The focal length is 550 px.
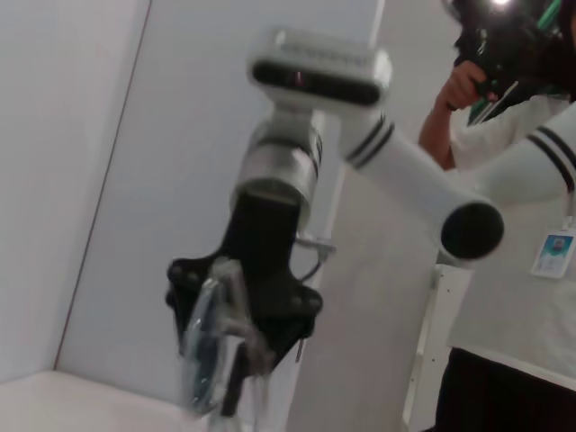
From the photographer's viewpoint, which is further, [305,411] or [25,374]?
[305,411]

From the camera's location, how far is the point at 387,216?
1.904 meters

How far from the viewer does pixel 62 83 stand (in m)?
0.749

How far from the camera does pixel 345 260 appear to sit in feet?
6.144

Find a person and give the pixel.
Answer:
(514, 225)

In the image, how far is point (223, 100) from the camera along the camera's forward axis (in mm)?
914

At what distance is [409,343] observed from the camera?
1878mm

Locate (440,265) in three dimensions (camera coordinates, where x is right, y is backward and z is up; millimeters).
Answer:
(552, -1917, -162)

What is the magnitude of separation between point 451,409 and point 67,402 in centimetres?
75.0

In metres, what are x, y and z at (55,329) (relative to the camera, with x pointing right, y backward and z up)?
(-0.357, -0.872, -0.176)

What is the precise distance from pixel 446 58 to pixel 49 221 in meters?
1.639

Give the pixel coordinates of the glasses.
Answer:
[209, 346]

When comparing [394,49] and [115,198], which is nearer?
[115,198]

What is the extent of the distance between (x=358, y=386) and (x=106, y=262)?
3.895 ft

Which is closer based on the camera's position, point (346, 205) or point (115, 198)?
point (115, 198)

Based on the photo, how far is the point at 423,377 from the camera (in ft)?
5.999

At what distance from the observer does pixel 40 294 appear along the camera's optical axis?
2.644ft

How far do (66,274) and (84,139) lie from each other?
212mm

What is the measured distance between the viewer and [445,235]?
0.530 m
